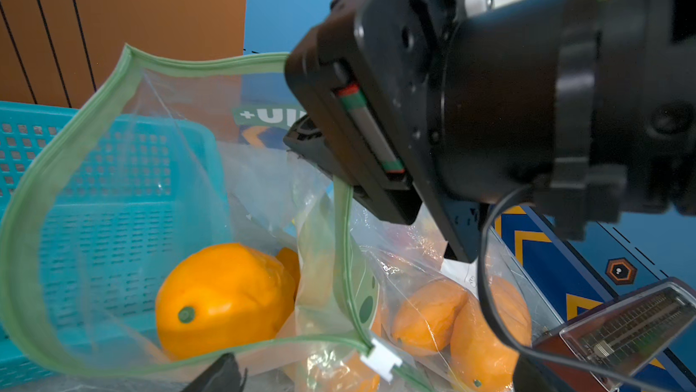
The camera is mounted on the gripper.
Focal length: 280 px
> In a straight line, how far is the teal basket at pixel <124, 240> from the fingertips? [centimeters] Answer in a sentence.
The distance separating the teal basket at pixel <124, 240> from the fingertips is 38.2 cm.
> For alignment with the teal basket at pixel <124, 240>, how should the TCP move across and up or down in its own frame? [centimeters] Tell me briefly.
Move 29.9 cm left and 9.5 cm down.
